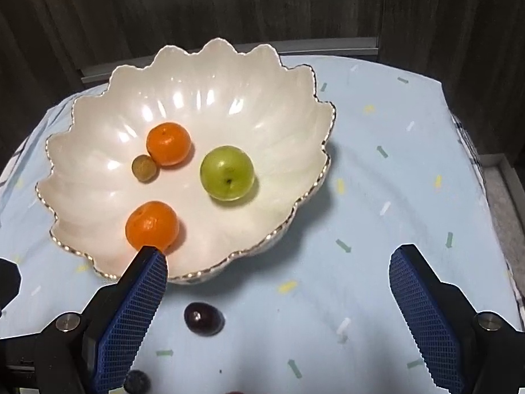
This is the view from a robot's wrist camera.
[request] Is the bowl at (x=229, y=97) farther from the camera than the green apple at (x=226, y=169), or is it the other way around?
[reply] The bowl.
